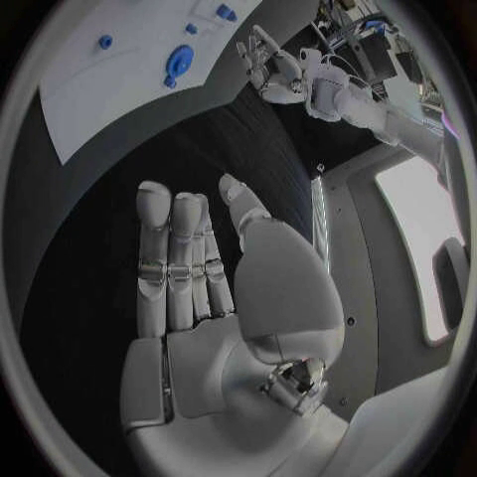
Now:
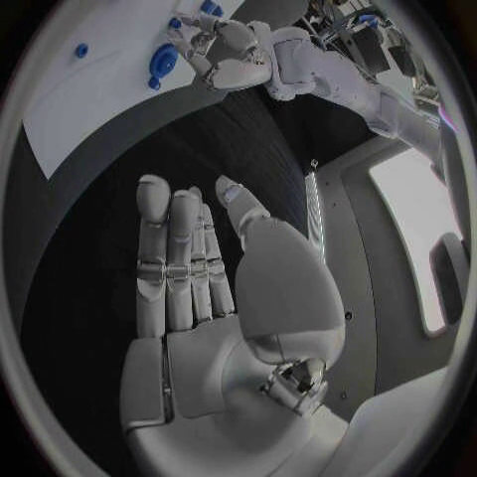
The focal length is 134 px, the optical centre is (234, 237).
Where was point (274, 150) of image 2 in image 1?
[281, 153]
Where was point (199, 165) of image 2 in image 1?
[207, 164]
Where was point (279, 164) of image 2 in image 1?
[286, 167]
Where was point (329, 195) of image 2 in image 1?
[335, 199]
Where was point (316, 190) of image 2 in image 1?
[322, 194]
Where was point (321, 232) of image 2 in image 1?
[326, 235]
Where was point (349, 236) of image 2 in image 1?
[353, 241]
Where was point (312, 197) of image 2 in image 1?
[317, 201]
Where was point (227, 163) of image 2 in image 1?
[234, 163]
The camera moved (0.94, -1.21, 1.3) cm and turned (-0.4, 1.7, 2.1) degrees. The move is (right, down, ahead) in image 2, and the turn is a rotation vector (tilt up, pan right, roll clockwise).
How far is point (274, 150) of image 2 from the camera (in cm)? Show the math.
Match in image 1: (281, 153)
Lens distortion: too large to triangulate
Estimated depth ≈ 175.5 cm
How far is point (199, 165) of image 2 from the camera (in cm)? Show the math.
Match in image 1: (207, 164)
Lens distortion: too large to triangulate
Estimated depth ≈ 78.3 cm
